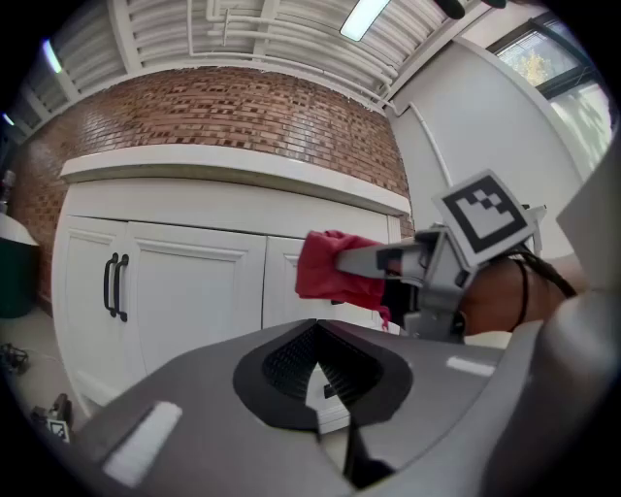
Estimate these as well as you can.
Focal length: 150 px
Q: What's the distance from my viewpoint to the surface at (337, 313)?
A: about 0.283 m
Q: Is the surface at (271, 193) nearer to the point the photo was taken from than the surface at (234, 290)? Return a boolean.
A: false
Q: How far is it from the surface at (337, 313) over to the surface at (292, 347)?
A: about 0.230 m
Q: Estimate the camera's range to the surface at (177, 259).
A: about 0.197 m
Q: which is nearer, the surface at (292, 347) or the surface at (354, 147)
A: the surface at (292, 347)
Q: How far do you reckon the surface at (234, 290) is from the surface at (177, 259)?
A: about 0.116 m
